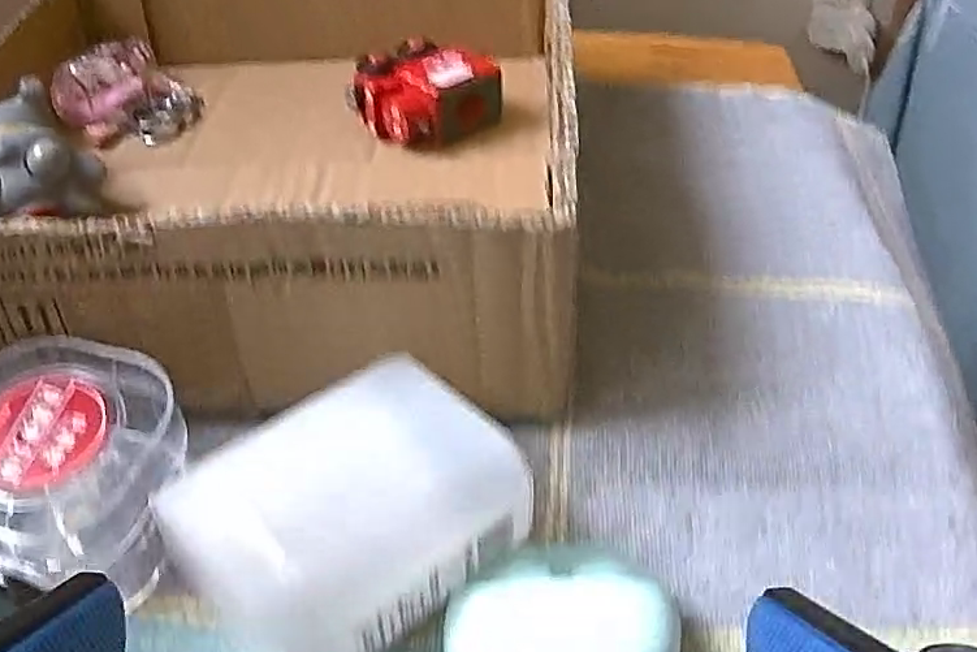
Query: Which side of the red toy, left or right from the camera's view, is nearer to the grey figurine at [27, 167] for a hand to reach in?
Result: left
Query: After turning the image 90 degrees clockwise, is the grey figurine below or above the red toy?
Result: above
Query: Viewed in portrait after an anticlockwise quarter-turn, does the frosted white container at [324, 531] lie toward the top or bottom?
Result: bottom
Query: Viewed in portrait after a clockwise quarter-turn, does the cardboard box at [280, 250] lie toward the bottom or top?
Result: top
